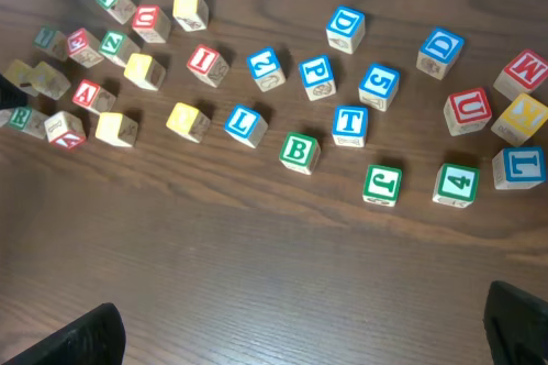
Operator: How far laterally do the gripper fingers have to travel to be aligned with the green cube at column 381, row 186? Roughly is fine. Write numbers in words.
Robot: three inches right
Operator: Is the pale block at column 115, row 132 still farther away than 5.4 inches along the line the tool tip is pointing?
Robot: yes
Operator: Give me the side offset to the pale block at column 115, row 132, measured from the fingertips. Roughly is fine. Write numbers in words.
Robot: eight inches left
